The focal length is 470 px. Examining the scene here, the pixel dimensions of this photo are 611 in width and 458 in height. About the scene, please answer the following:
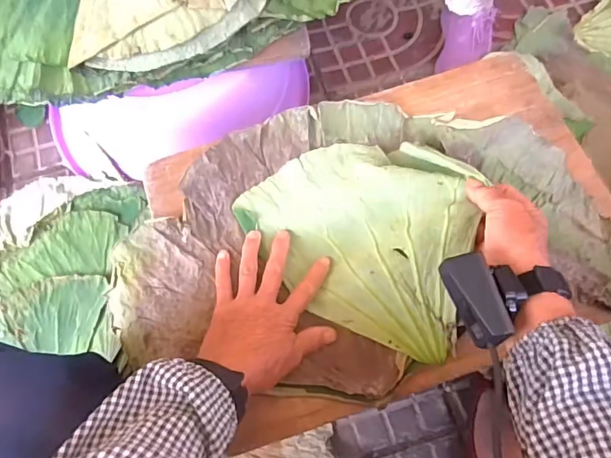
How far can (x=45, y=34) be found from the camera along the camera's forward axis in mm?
600

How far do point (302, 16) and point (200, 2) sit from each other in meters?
0.156

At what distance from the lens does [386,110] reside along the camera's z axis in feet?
1.855

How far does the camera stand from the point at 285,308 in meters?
0.454

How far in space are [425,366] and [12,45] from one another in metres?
0.641

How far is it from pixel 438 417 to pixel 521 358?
0.410m

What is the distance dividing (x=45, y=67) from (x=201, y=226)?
31.3 cm

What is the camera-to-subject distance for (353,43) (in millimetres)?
973

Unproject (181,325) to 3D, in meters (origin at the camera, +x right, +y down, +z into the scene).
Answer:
(-0.127, 0.099, 0.474)

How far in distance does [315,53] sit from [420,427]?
2.298 ft

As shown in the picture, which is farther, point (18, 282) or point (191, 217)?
point (18, 282)

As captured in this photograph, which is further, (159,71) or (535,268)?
(159,71)

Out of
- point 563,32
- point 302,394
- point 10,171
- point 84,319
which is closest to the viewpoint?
point 302,394

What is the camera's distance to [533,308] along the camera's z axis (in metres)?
0.372

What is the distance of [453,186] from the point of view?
0.488m

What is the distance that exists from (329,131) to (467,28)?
0.500m

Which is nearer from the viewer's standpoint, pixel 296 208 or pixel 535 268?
pixel 535 268

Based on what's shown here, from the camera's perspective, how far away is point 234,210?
51.1 cm

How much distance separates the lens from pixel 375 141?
21.86 inches

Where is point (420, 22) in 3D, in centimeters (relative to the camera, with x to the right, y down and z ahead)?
(23.6, -42.9, 100.0)

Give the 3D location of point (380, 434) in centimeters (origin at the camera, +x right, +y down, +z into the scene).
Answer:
(10.9, 30.3, 70.5)

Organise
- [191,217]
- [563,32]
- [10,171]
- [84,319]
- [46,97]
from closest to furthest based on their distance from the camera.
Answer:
1. [191,217]
2. [46,97]
3. [84,319]
4. [10,171]
5. [563,32]

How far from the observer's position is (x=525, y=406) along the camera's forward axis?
1.109 feet
